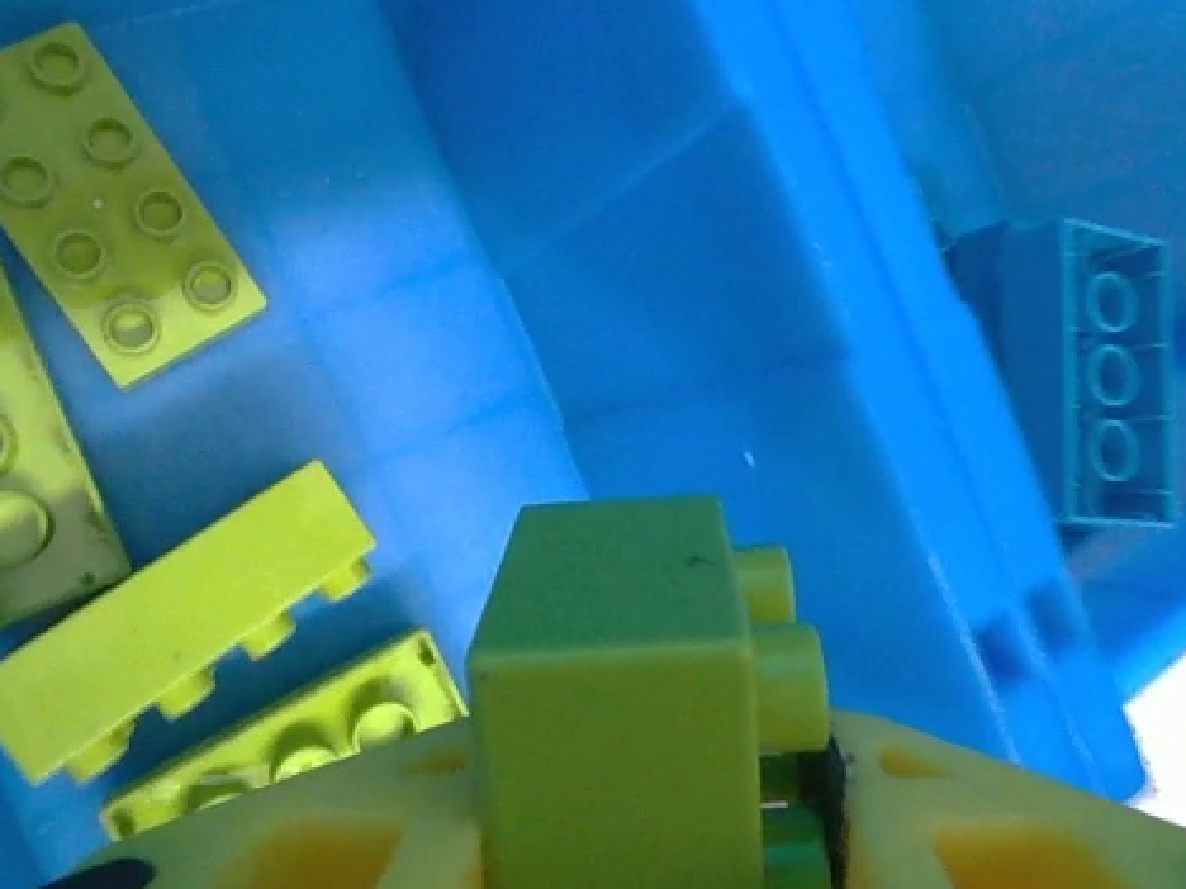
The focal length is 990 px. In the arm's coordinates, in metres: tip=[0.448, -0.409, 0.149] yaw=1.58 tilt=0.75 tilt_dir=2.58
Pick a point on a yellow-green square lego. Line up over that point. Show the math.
Yellow-green square lego: at (394, 692)
Going straight down, the gripper lands at: (415, 644)
Error right in the image ≈ -0.003 m
Error up in the image ≈ -0.010 m
Image right, in the arm's axes = (cos(yaw), sin(yaw)) = (cos(1.58), sin(1.58)) = (-0.009, 1.000)
Image up, in the arm's axes = (-sin(yaw), cos(yaw)) = (-1.000, -0.009)
Move = error right × image right + error up × image up = -0.003 × (-0.009, 1.000) + (-0.010) × (-1.000, -0.009) = (0.010, -0.003) m
Target = tip + move = (0.448, -0.409) + (0.010, -0.003) = (0.458, -0.412) m
Length of the move = √(0.010² + (-0.003)²) = 0.010 m
Lined up to begin with (within 0.02 m)? 0.010 < 0.02, so yes
